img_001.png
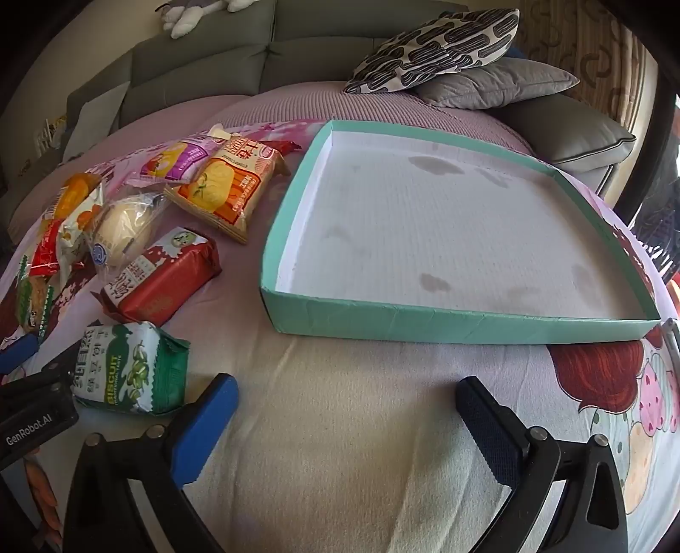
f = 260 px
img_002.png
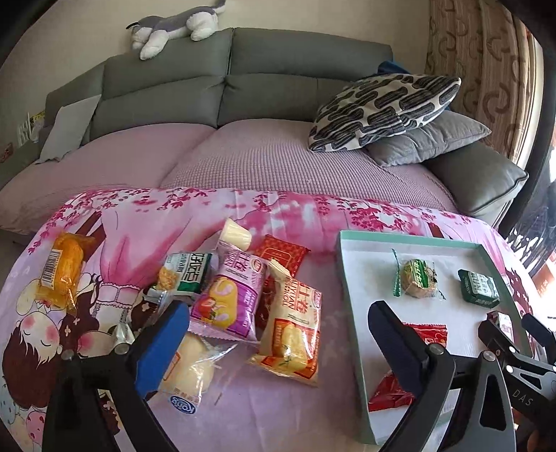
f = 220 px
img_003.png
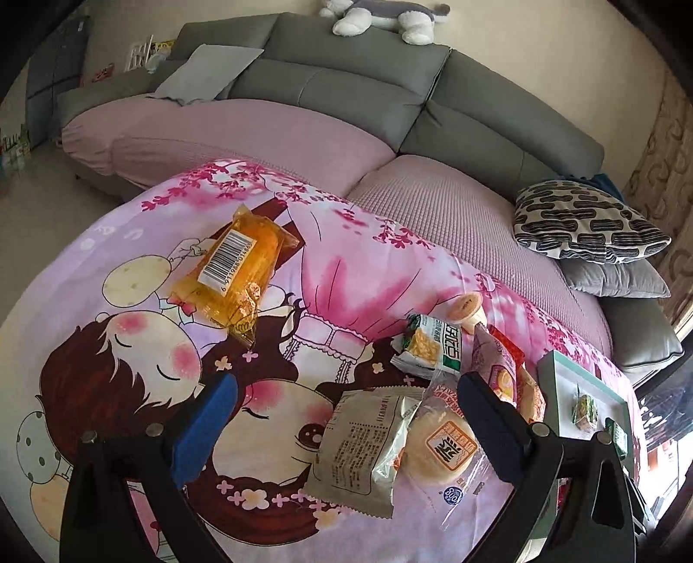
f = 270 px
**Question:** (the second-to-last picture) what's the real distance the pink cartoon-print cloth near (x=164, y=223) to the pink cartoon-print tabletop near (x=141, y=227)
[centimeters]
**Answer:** Close to 3.6cm.

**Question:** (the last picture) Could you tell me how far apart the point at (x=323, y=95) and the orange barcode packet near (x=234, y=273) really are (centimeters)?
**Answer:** Around 90.2cm, point to point.

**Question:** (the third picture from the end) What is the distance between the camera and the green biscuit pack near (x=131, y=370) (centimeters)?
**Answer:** Looks like 7.9cm.

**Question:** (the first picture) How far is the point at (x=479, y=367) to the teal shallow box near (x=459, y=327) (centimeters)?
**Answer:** About 2.7cm, straight-line.

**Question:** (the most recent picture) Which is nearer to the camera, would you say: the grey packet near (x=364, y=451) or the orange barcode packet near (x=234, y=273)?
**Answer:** The grey packet is closer to the camera.

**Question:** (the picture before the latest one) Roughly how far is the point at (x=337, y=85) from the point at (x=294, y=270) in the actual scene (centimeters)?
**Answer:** My estimate is 87.3cm.

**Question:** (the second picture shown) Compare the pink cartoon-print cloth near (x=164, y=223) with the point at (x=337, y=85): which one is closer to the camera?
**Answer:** I'd say the pink cartoon-print cloth near (x=164, y=223).

